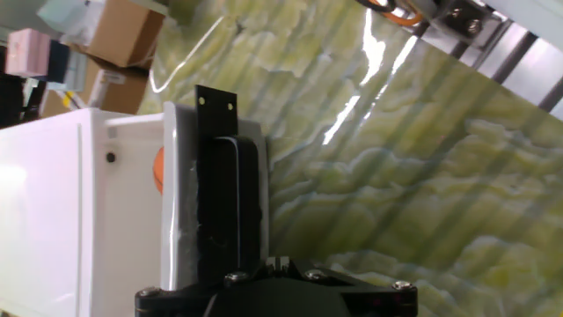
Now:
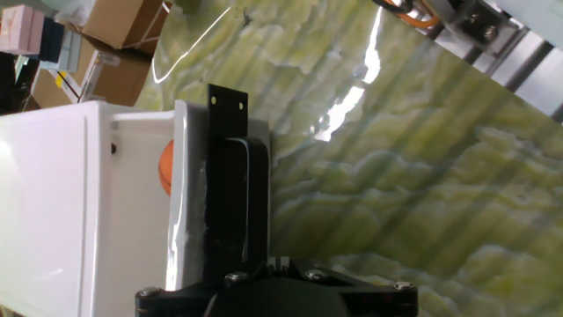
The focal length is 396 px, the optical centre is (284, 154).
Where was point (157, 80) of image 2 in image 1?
[155, 90]
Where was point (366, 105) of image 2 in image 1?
[358, 104]
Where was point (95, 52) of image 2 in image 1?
[100, 71]
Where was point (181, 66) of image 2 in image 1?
[178, 76]
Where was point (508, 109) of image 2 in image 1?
[496, 101]
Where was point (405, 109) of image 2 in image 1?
[395, 106]
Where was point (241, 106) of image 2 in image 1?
[230, 106]
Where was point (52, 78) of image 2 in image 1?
[59, 98]
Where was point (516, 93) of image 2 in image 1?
[504, 85]
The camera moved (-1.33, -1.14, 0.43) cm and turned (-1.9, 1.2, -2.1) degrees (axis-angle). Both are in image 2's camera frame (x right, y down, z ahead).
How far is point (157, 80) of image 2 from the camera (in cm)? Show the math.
In image 1: (155, 90)
Lens distortion: small
With the camera's turn undone = (155, 90) rotated by (1.9, -1.2, 2.1) degrees = (148, 71)
Parallax in x = 148 - 157 = -9 px, too small to triangulate
Estimated depth ≈ 55.6 cm
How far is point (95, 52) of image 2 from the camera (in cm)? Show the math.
In image 1: (100, 71)
Lens distortion: small
With the camera's turn undone = (100, 71) rotated by (1.9, -1.2, 2.1) degrees = (92, 49)
Parallax in x = 92 - 95 = -3 px, too small to triangulate
Estimated depth ≈ 148.0 cm
